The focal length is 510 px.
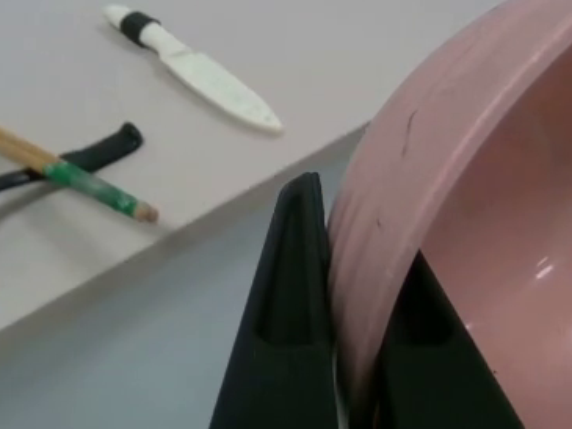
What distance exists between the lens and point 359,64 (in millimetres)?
357

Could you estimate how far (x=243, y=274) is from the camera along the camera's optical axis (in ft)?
1.115

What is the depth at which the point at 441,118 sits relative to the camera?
7.8cm

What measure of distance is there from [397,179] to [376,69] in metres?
0.290

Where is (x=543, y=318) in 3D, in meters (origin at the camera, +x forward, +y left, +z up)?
(0.149, -0.077, -0.031)

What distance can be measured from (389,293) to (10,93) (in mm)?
370

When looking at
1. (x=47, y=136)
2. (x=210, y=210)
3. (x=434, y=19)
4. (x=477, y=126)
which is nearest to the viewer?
(x=477, y=126)

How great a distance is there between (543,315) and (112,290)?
0.632ft

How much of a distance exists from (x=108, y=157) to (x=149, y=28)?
0.448 feet

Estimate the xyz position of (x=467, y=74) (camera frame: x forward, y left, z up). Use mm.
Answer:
(80, -29, 22)

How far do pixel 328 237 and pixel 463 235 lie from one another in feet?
0.180

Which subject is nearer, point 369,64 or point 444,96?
point 444,96

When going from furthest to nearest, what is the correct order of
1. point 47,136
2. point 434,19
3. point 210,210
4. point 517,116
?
point 434,19 → point 47,136 → point 210,210 → point 517,116

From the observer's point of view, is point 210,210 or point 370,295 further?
point 210,210

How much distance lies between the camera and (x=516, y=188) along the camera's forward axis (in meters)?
0.137

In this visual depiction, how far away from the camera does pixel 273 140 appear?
0.304 m

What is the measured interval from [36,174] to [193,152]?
84 millimetres

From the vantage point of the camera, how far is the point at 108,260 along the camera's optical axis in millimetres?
248

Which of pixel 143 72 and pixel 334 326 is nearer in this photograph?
pixel 334 326

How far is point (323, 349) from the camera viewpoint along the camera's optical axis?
7.5 centimetres

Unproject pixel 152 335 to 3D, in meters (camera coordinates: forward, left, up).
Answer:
(0.316, 0.082, -0.075)

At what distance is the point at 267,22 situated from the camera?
0.410 m

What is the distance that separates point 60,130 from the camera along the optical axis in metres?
0.326
